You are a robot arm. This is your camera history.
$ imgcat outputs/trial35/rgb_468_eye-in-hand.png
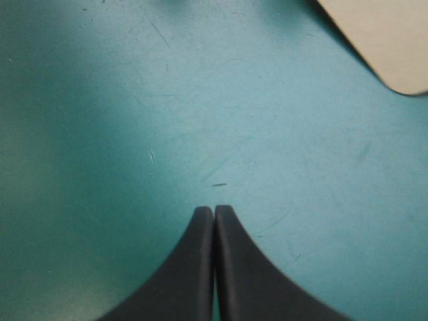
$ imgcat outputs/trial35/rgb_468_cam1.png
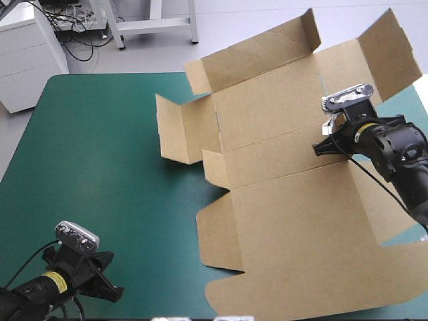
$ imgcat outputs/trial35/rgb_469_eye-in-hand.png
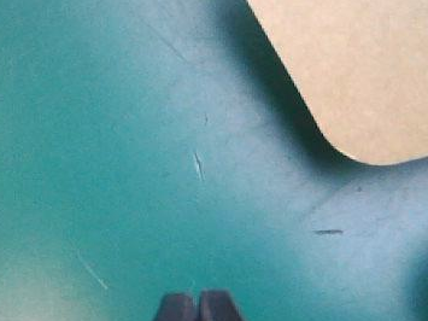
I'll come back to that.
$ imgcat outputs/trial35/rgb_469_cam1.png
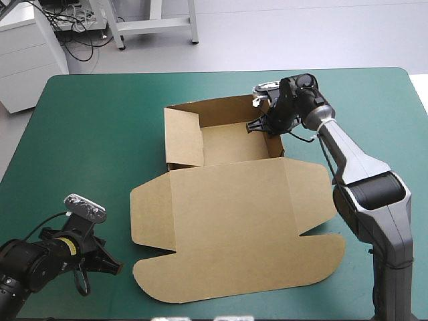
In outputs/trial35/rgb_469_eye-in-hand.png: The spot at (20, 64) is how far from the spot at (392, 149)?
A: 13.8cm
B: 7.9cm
A: 13.8cm
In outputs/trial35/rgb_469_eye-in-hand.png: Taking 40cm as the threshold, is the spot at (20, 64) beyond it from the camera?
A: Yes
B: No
B: No
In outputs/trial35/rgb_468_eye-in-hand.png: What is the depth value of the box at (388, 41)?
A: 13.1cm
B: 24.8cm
B: 24.8cm
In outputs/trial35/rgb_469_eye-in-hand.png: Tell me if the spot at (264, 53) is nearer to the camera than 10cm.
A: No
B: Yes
A: No
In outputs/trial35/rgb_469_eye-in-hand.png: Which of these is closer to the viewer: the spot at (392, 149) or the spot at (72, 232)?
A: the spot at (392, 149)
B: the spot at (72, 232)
A: the spot at (392, 149)
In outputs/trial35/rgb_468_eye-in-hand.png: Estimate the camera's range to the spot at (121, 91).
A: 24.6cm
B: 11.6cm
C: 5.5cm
A: 24.6cm
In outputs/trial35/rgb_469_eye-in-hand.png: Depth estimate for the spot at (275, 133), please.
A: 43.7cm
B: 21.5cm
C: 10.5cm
B: 21.5cm
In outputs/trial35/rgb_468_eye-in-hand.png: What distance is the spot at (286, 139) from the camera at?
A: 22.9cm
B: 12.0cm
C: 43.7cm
A: 22.9cm
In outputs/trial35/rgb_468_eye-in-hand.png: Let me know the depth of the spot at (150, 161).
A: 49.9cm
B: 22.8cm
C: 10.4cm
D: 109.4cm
B: 22.8cm
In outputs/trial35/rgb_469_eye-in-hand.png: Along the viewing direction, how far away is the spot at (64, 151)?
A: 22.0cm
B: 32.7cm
A: 22.0cm
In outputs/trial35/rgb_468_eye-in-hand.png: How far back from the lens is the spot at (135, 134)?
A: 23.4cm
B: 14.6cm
A: 23.4cm
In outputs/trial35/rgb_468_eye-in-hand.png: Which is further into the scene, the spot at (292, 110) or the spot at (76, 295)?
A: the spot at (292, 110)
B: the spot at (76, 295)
A: the spot at (292, 110)
